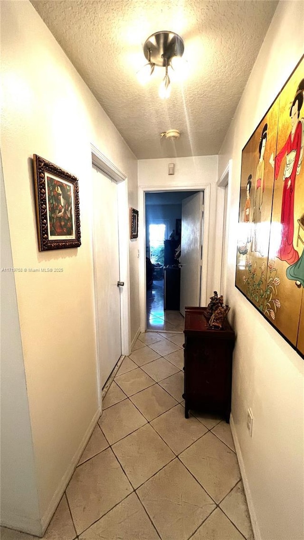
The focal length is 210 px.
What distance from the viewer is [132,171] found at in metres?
2.52

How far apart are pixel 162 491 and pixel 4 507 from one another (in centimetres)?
78

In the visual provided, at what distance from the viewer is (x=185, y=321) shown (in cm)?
172

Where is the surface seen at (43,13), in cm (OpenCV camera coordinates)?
(-47, -111, 92)

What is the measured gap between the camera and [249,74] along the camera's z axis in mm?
1277

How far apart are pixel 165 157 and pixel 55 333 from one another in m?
2.41

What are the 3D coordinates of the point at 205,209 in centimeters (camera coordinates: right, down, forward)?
(67, -76, 266)

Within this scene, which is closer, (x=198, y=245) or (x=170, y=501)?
(x=170, y=501)

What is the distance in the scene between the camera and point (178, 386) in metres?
1.99

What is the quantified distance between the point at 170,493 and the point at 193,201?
291cm

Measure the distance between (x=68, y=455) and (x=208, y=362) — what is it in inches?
40.5

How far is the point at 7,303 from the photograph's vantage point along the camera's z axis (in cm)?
83

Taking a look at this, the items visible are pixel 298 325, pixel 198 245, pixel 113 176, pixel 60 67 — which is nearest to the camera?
pixel 298 325

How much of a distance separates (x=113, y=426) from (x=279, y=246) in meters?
1.67

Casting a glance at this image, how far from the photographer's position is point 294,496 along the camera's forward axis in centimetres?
67

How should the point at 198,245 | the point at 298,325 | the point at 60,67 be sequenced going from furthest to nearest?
the point at 198,245
the point at 60,67
the point at 298,325

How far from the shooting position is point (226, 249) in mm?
1963

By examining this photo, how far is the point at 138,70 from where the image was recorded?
1205mm

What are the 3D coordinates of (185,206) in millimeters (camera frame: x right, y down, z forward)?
(532, -1008, 3395)

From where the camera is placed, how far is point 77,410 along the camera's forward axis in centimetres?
132

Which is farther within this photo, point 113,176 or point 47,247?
point 113,176

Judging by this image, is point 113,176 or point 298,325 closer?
point 298,325

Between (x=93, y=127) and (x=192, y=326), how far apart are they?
1.58m
